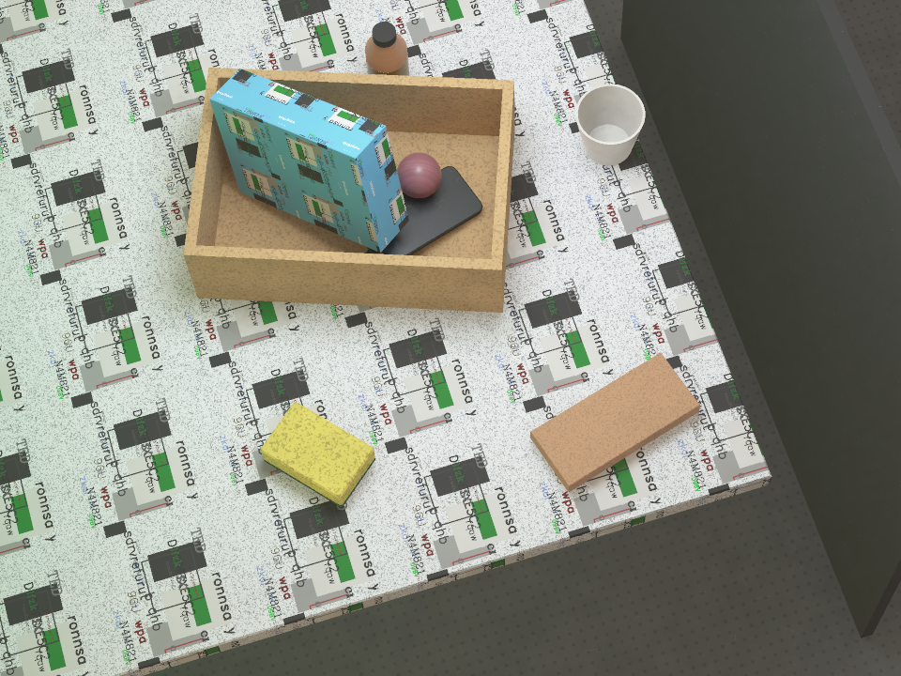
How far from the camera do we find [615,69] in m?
3.815

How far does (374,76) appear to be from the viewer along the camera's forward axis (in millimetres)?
2632

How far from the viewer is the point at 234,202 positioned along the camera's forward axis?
2.699 metres

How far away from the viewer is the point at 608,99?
105.68 inches

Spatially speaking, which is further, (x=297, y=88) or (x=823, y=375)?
(x=823, y=375)

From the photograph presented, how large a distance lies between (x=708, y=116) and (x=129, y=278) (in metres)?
1.109

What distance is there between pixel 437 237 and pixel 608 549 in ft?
3.163

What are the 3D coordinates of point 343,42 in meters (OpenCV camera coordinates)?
(-0.140, -0.387, 2.794)

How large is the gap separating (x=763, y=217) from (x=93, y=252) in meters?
1.066

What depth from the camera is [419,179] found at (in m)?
2.617

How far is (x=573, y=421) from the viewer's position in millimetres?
2540

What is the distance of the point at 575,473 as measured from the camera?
8.243ft

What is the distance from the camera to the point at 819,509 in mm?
3393

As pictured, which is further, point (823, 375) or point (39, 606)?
point (823, 375)

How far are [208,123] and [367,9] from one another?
323 millimetres

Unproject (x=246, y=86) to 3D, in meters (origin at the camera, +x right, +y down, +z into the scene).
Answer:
(-0.246, -0.303, 2.573)
